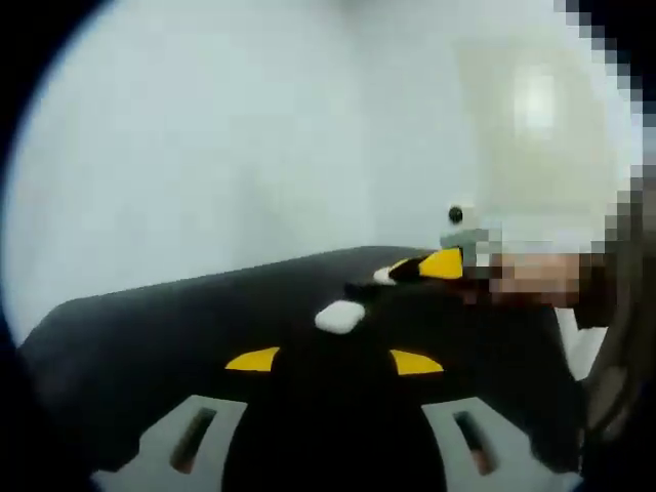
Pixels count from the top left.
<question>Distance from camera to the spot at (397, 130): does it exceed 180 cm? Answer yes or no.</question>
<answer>no</answer>
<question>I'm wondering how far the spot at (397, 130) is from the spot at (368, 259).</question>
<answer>approx. 57.3 cm</answer>
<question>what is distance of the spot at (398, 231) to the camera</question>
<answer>approx. 87.7 cm</answer>
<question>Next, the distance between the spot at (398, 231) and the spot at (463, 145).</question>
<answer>approx. 44.7 cm</answer>
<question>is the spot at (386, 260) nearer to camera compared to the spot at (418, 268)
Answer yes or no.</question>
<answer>no</answer>
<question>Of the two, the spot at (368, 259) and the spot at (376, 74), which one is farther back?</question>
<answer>the spot at (376, 74)</answer>
